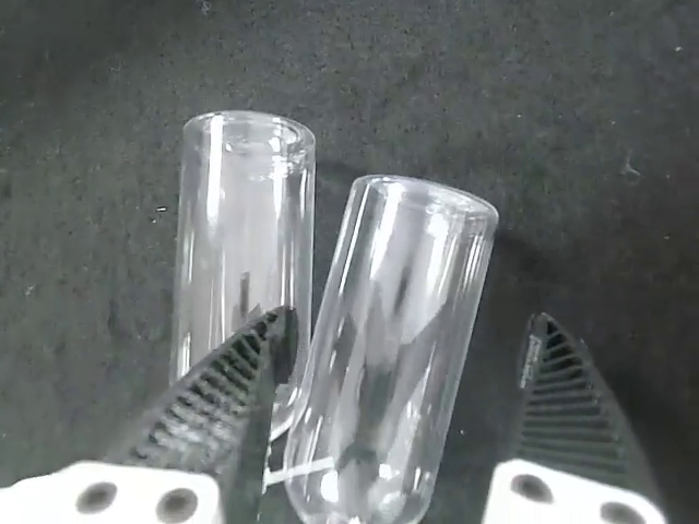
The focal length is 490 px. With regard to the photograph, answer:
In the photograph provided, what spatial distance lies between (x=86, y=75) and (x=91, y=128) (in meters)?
0.024

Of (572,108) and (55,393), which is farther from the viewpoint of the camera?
(55,393)

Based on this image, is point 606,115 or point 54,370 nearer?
point 606,115

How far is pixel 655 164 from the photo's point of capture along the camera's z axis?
0.460ft

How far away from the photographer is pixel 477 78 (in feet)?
0.523

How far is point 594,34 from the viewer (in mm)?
149

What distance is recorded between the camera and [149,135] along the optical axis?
198 millimetres

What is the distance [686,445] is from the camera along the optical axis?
0.132 m

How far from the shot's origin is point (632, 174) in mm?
142

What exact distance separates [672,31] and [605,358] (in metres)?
0.096

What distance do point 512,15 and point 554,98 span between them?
0.031 meters

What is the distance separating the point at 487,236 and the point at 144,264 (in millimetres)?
129

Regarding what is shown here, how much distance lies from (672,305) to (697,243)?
0.71 inches

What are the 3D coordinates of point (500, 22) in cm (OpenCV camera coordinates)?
(5.0, -7.5, 15.9)

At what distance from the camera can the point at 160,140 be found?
0.196m

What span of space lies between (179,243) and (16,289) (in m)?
0.086

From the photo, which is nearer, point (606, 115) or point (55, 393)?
point (606, 115)

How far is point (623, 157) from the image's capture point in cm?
14.3

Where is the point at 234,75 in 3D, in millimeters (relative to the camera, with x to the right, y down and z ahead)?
(-41, -69, 187)

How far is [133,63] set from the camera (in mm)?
204

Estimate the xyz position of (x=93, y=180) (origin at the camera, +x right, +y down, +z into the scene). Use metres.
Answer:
(-0.103, -0.032, 0.205)
